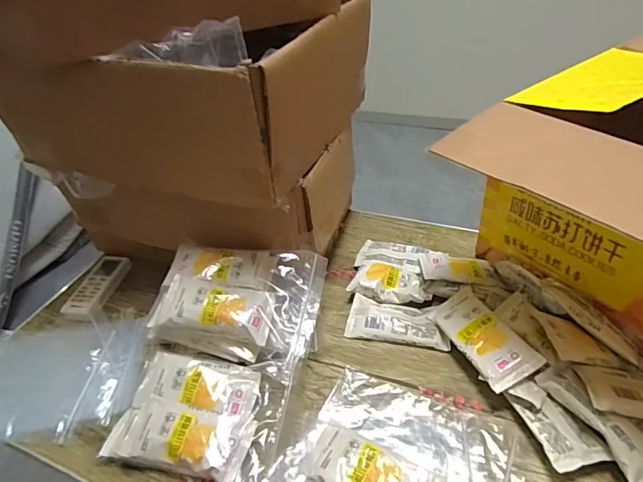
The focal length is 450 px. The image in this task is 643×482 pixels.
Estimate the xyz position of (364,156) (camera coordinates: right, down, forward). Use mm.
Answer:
(234, -457, 2416)

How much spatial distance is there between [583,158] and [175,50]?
1.348 feet

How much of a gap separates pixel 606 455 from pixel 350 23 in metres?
0.56

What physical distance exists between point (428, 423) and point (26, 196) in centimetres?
173.7

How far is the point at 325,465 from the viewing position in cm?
46.3

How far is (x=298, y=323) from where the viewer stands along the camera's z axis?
534mm

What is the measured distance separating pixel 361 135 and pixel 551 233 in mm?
1936

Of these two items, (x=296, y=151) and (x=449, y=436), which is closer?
(x=449, y=436)

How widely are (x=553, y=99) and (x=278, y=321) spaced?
404 millimetres

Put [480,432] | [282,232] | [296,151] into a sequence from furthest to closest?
[282,232], [296,151], [480,432]

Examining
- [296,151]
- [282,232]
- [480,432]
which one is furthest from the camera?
[282,232]

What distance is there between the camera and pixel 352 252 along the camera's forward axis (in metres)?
0.73

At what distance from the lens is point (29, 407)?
0.57 metres

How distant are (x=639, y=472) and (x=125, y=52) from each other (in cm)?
63.9

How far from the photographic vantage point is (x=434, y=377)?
0.54 metres

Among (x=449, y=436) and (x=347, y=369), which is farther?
(x=347, y=369)

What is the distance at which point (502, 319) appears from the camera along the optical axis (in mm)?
544

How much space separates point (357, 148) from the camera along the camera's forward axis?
7.949 feet

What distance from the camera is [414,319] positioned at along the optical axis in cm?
58.3

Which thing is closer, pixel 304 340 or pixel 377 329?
pixel 304 340

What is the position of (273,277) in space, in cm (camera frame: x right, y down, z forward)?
(-6.3, 4.9, 59.4)

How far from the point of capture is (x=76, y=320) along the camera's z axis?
66.4cm

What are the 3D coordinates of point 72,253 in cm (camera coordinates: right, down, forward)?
(-116.3, 5.9, 210.3)
